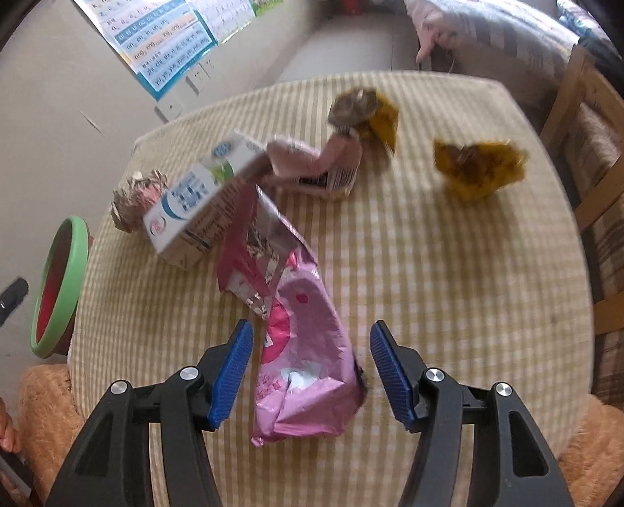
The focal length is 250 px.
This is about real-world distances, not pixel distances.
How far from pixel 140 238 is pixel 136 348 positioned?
0.12 meters

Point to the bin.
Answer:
[59,287]

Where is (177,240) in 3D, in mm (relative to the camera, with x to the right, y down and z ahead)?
(-95, -10, 160)

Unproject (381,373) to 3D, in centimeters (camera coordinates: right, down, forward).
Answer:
(3.0, 5.1, 9.5)

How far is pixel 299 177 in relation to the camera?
0.538ft

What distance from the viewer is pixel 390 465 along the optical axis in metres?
0.10

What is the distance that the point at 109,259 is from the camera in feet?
0.76

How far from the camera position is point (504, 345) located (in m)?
0.11

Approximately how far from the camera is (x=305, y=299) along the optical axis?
12.0 cm

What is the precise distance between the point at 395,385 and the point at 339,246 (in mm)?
102

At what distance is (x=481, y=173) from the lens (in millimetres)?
139

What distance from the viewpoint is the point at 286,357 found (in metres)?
0.11

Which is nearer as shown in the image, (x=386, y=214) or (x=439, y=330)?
(x=439, y=330)

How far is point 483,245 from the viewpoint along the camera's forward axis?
0.14 m

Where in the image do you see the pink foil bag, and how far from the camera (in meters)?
[306, 356], 0.112 meters

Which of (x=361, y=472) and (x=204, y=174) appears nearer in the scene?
(x=361, y=472)

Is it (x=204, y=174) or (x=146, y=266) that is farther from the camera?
(x=146, y=266)

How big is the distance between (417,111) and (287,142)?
137 mm

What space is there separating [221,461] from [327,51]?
172.6 cm
